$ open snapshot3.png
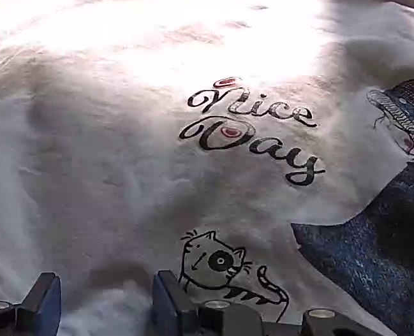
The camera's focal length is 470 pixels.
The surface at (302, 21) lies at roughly 0.296 meters from the camera.
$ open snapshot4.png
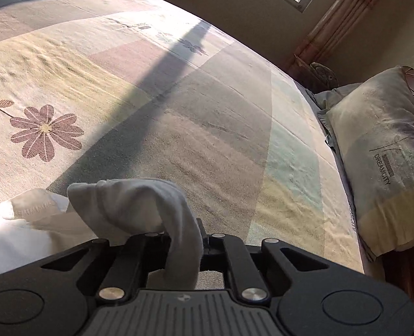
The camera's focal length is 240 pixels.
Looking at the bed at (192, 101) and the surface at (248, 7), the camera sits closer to the bed at (192, 101).
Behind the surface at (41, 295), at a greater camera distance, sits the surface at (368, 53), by 1.570 meters.
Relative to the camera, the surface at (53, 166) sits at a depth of 0.237 meters.
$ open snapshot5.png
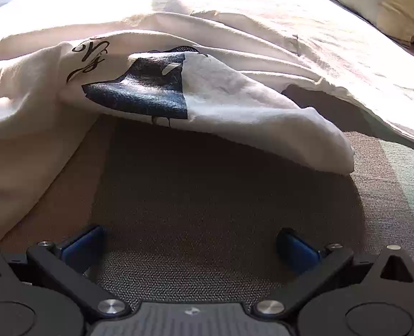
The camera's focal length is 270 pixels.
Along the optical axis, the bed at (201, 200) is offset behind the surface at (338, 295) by 0.105 meters.
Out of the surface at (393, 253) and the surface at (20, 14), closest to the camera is the surface at (393, 253).
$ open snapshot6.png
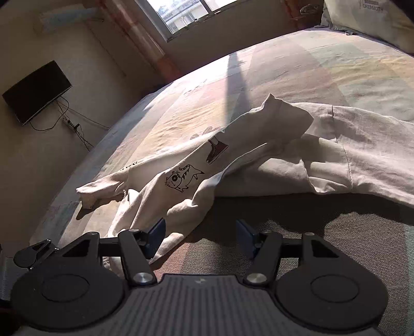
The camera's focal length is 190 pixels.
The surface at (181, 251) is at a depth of 0.220 meters.
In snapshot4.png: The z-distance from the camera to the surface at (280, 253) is 0.082 meters.
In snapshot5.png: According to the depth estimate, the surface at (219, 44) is 0.284 meters from the camera.
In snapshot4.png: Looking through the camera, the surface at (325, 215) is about 0.464 meters away.
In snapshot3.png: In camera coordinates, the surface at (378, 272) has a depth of 0.168 meters.
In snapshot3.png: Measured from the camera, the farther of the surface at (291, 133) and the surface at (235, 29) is the surface at (235, 29).
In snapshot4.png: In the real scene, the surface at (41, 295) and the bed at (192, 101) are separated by 0.451 meters, point to point.
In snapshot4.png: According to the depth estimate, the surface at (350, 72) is 1.769 meters from the camera.
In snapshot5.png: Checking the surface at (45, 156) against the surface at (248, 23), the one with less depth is the surface at (45, 156).
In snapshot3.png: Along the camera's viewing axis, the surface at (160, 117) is 0.222 meters out.
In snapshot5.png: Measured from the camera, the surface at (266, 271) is 0.136 meters away.
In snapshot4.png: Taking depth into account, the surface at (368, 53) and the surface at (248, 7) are 1.160 meters apart.
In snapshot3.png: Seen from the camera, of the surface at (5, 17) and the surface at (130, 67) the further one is the surface at (5, 17).
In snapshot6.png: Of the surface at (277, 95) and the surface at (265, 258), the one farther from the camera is the surface at (277, 95).
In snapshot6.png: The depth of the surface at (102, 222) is 0.383 meters.
